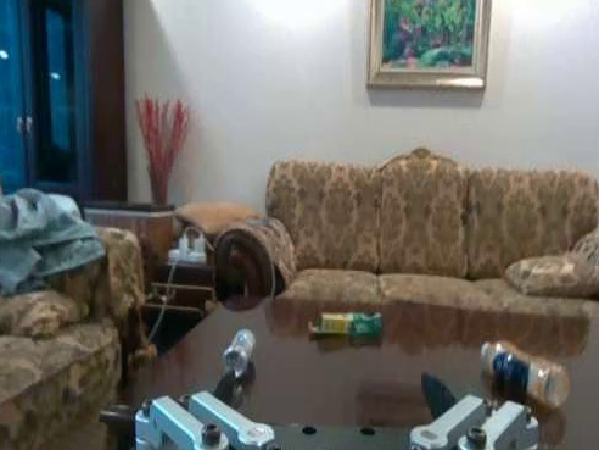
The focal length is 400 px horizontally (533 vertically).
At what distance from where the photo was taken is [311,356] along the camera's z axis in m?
1.038

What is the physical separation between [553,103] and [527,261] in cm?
99.2

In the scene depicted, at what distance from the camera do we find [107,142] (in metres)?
2.876

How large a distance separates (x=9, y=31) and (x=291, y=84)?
77.15 inches

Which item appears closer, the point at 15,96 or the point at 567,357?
the point at 567,357

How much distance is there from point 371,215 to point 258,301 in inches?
47.51

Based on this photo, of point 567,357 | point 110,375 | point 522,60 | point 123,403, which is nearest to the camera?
point 123,403

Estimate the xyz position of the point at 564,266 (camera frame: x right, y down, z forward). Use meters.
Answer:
(1.368, 0.159, 1.984)

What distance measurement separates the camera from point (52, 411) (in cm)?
111.3

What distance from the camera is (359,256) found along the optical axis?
2.491m

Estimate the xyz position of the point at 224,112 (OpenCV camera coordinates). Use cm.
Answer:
(-55.2, -62.1, 296.8)

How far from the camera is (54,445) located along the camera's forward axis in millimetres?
1203

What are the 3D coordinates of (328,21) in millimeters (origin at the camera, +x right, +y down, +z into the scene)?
(204, -1076, 2830)

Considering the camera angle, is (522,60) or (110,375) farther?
(522,60)

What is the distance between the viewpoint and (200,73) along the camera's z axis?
298.1 centimetres

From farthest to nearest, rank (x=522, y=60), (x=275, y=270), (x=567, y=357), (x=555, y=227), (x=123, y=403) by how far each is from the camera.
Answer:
1. (x=522, y=60)
2. (x=555, y=227)
3. (x=275, y=270)
4. (x=567, y=357)
5. (x=123, y=403)

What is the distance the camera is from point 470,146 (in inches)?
107.21

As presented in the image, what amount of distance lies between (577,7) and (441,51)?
34.60 inches

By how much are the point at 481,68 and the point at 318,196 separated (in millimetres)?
1298

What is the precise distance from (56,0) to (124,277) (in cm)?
195.7

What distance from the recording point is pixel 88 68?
8.769ft

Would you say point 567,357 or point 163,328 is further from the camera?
point 163,328

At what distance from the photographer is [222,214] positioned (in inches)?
99.83
